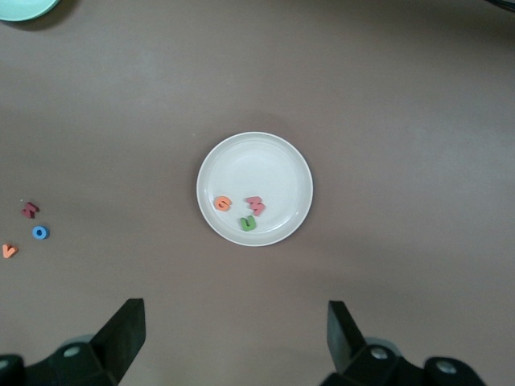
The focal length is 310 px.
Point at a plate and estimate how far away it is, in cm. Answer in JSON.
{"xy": [253, 164], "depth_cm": 54.4}
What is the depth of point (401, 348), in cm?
59.7
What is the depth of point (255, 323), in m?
0.595
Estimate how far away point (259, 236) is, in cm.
55.8
